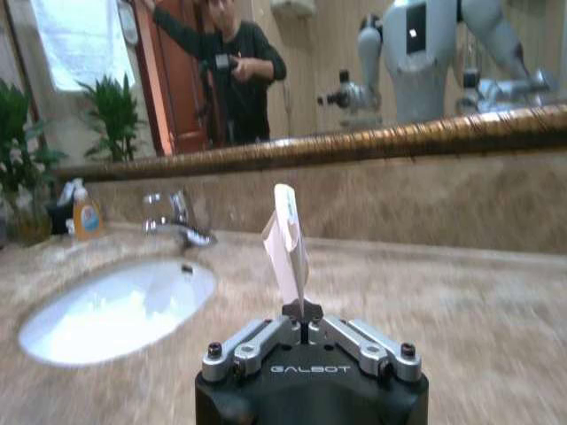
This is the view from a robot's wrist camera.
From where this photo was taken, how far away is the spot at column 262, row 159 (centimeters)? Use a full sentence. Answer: In this image, the depth of the spot at column 262, row 159 is roughly 70.4 cm.
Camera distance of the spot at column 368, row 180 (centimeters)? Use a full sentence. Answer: Seen from the camera, the spot at column 368, row 180 lies at a depth of 57.7 cm.
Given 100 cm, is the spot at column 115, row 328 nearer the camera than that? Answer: yes
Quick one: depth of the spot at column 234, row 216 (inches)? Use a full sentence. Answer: Along the camera's viewing axis, the spot at column 234, row 216 is 31.3 in out.
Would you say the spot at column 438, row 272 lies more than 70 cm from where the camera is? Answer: no
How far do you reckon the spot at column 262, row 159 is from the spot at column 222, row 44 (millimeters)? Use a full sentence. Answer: The distance of the spot at column 262, row 159 from the spot at column 222, row 44 is about 1344 mm.
